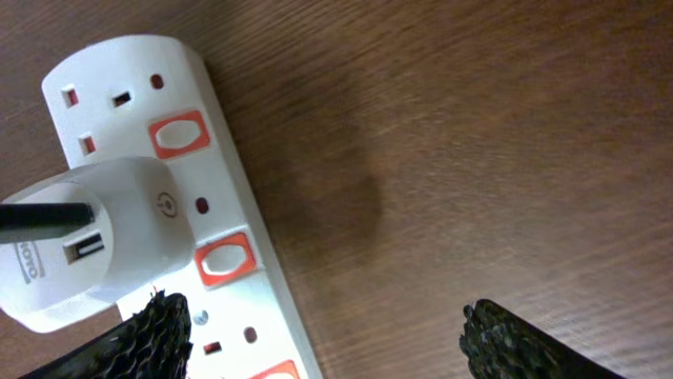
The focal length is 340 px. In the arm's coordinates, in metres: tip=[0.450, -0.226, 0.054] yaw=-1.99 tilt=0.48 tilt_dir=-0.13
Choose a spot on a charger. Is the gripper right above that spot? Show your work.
Charger: at (68, 273)
Spot straight below the gripper: (353, 270)
Error right in the image ≈ -0.084 m
Error up in the image ≈ 0.007 m
Image right, in the arm's axes = (cos(yaw), sin(yaw)) = (cos(-1.99), sin(-1.99)) = (-0.407, -0.913)
Image up, in the arm's axes = (-sin(yaw), cos(yaw)) = (0.913, -0.407)
Move = error right × image right + error up × image up = -0.084 × (-0.407, -0.913) + 0.007 × (0.913, -0.407) = (0.041, 0.074) m
New position = tip + move = (0.450, -0.226) + (0.041, 0.074) = (0.491, -0.152) m
Length of the move = √(0.041² + 0.074²) = 0.085 m
Lined up (within 0.02 m)? 0.085 ≥ 0.02, so no
